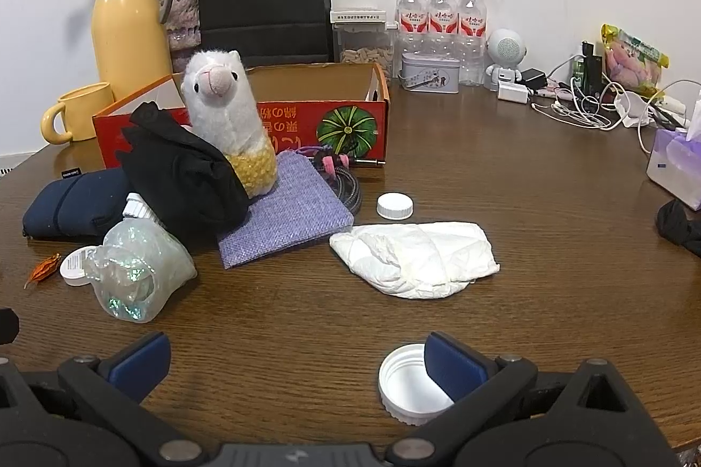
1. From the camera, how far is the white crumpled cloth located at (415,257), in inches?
9.7
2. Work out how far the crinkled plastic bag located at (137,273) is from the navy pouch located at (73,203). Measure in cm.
13.8
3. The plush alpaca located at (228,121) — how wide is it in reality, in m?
0.047
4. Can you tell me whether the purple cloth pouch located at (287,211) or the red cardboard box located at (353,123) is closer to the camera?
purple cloth pouch
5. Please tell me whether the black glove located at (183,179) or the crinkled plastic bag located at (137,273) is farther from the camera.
black glove
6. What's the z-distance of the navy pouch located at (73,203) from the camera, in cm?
29.4
